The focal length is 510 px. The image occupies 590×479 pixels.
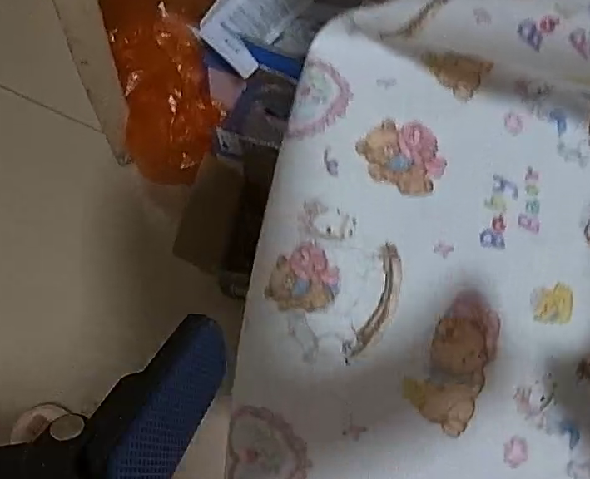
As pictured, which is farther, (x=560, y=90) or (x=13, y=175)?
(x=13, y=175)

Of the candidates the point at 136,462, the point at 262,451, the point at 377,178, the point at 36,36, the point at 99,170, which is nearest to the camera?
the point at 136,462

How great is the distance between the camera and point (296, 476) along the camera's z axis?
0.147m

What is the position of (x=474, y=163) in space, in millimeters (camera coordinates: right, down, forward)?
(69, -29, 186)

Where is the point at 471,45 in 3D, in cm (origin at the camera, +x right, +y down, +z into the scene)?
(6.0, -6.8, 16.1)

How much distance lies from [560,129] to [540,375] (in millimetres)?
107

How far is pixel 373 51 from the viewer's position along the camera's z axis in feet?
0.648

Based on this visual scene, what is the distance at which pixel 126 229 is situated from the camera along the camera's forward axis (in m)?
0.614

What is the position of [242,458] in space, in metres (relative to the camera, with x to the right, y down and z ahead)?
(-0.019, 0.068, 0.149)

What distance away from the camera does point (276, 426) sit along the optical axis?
0.496 ft

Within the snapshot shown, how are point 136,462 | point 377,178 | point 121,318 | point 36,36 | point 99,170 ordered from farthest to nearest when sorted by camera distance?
1. point 36,36
2. point 99,170
3. point 121,318
4. point 377,178
5. point 136,462

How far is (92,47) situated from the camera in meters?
0.413

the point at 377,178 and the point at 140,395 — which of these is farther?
the point at 377,178

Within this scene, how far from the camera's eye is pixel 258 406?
15.3 centimetres

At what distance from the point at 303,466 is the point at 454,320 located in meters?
0.070

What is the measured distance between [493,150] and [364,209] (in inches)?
2.37

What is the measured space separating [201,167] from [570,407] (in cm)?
45.1

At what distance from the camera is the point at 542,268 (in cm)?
17.4

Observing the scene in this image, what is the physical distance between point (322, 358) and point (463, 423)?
0.051 m

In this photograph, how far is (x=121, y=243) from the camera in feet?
1.995

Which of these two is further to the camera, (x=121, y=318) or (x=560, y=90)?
(x=121, y=318)

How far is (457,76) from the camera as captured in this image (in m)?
0.196
